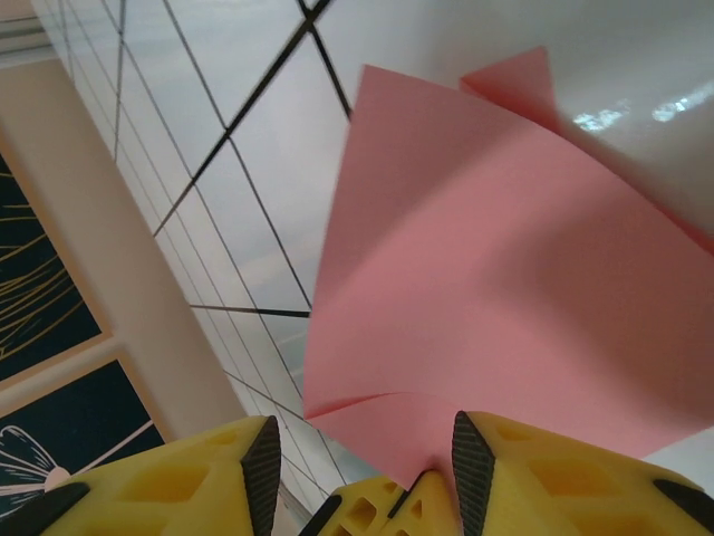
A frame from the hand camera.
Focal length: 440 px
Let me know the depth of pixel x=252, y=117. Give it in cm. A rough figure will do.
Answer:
Relative to the camera, pixel x=252, y=117 sits at a depth of 18 cm.
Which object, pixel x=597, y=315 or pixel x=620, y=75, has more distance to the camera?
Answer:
Given pixel x=597, y=315 and pixel x=620, y=75, the farther one from the lens is pixel x=597, y=315.
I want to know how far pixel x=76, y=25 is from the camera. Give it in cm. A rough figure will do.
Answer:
The distance between the lens and pixel x=76, y=25 is 37 cm.
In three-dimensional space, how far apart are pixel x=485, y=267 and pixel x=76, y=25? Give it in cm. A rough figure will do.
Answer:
In the real scene, pixel x=485, y=267 and pixel x=76, y=25 are separated by 43 cm, point to point.
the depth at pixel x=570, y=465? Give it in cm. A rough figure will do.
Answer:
Pixel x=570, y=465 sits 7 cm from the camera.
